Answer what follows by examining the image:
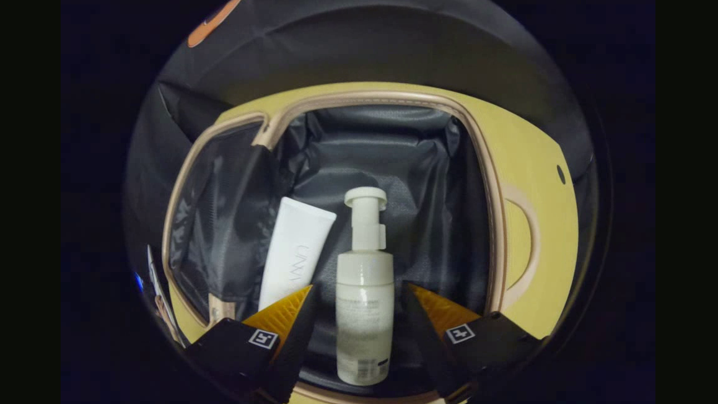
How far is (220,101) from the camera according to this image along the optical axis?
12.71 inches

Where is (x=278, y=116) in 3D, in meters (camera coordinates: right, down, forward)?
(-0.096, -0.120, 0.214)

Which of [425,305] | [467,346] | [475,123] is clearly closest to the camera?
[467,346]

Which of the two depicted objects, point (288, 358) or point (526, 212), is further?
point (526, 212)

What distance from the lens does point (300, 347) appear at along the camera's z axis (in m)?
0.082

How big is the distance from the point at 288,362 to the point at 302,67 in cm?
45.7

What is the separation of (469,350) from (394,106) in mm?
253

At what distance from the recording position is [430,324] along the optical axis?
8.6cm

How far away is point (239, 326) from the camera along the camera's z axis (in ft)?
0.229

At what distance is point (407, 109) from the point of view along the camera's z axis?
0.696ft

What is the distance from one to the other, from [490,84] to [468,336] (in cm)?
51.9

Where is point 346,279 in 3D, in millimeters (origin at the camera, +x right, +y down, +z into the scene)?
(-8, 58, 126)

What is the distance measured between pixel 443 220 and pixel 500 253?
3.01 inches

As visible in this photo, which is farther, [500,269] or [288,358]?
[500,269]

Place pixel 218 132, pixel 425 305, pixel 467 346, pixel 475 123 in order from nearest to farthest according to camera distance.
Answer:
pixel 467 346 < pixel 425 305 < pixel 475 123 < pixel 218 132

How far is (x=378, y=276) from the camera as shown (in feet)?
0.409

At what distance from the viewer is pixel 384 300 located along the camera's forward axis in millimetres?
121

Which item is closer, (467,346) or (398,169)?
(467,346)

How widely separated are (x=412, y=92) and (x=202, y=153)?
0.308 m

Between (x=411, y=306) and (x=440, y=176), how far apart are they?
166 mm

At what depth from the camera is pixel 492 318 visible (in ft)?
0.240

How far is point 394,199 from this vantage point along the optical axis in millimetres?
220

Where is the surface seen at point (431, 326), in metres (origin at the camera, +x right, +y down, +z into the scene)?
(0.040, 0.075, 0.085)
